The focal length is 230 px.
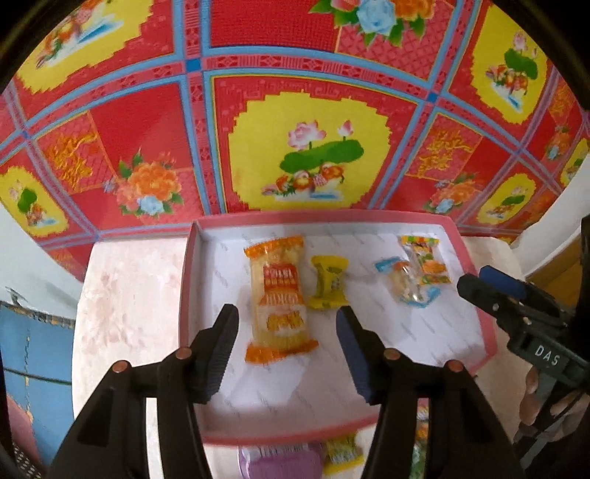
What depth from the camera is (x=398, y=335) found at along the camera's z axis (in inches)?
6.85

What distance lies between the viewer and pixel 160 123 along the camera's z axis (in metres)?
0.106

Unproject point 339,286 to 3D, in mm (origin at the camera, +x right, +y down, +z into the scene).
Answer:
(43, 29, 176)

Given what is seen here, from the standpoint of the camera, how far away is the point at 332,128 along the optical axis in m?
0.128

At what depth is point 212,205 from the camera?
178 mm

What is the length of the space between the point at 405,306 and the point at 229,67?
230 mm

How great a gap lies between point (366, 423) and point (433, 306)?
0.450ft

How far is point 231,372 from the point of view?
14.8 cm

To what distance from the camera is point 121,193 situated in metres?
0.145

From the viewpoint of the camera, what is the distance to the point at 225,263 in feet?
0.632

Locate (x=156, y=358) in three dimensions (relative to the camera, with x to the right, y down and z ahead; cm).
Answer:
(-10.3, 8.6, 14.5)

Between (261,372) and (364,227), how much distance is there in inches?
6.52

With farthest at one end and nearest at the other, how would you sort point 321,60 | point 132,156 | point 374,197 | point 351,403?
point 374,197 → point 351,403 → point 132,156 → point 321,60

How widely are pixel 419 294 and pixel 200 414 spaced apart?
0.198 meters

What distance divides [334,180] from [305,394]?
0.167 m

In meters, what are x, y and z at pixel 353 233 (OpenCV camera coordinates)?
(0.068, -0.018, 0.223)

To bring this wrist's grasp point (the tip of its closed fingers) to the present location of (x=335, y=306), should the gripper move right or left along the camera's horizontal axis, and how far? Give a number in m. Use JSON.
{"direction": "right", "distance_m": 0.040}

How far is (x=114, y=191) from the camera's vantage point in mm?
140

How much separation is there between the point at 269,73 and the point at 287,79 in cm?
1.0

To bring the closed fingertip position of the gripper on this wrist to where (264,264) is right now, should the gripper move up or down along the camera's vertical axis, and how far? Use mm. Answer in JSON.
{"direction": "up", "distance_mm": 24}

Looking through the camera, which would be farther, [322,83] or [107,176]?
[107,176]

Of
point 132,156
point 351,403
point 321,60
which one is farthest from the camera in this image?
point 351,403

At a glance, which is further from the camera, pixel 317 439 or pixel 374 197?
pixel 374 197

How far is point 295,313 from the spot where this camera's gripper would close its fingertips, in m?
0.027

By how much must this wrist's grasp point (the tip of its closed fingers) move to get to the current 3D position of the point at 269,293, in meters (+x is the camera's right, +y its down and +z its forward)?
(-0.012, -0.004, 0.030)

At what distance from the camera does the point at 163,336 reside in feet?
0.509

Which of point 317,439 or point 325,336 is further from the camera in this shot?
point 325,336
